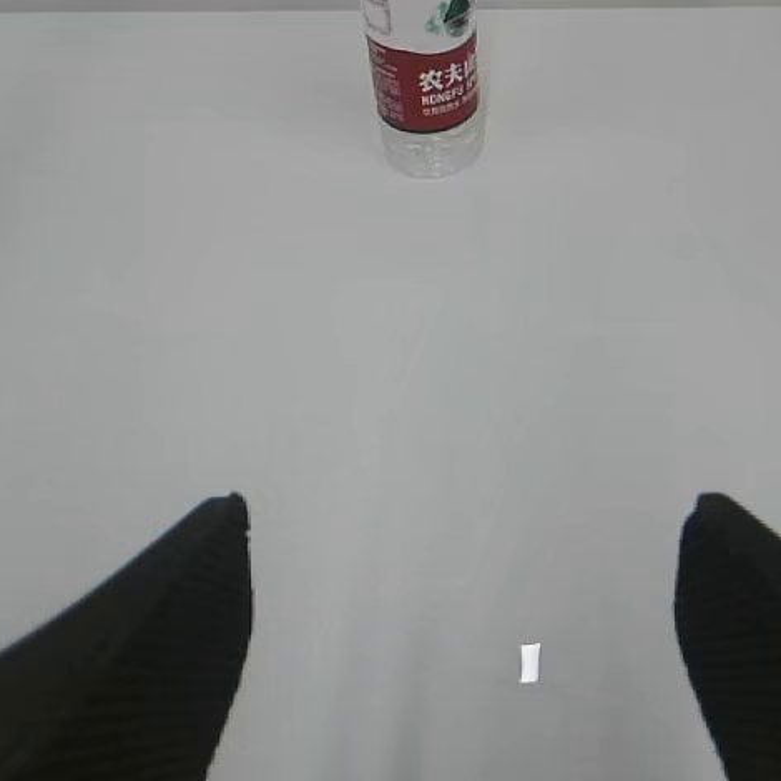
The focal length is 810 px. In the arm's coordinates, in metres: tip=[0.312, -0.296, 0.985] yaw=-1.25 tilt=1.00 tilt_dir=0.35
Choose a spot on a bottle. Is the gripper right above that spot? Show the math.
Bottle: at (424, 78)
Going straight down, the gripper lands at: (475, 734)
Gap right in the picture ≈ -0.019 m
Gap up in the picture ≈ 0.324 m
Picture right, in the arm's axes = (cos(yaw), sin(yaw)) = (cos(-1.25), sin(-1.25)) = (0.315, -0.949)
Picture up, in the arm's axes = (-sin(yaw), cos(yaw)) = (0.949, 0.315)
Move = gap right × picture right + gap up × picture up = -0.019 × (0.315, -0.949) + 0.324 × (0.949, 0.315) = (0.301, 0.120) m
Goal = tip + move = (0.312, -0.296) + (0.301, 0.120) = (0.613, -0.176) m
Length of the move = √(0.301² + 0.120²) = 0.324 m
Lined up (within 0.02 m)? 0.324 ≥ 0.02, so no
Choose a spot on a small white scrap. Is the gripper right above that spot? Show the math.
Small white scrap: at (529, 663)
Going straight down, the gripper lands at: (475, 734)
Gap right in the picture ≈ 0.022 m
Gap up in the picture ≈ 0.024 m
Picture right, in the arm's axes = (cos(yaw), sin(yaw)) = (cos(-1.25), sin(-1.25)) = (0.315, -0.949)
Picture up, in the arm's axes = (-sin(yaw), cos(yaw)) = (0.949, 0.315)
Move = gap right × picture right + gap up × picture up = 0.022 × (0.315, -0.949) + 0.024 × (0.949, 0.315) = (0.030, -0.013) m
Goal = tip + move = (0.312, -0.296) + (0.030, -0.013) = (0.342, -0.309) m
Length of the move = √(0.030² + (-0.013)²) = 0.033 m
Lined up (within 0.02 m)? 0.033 ≥ 0.02, so no
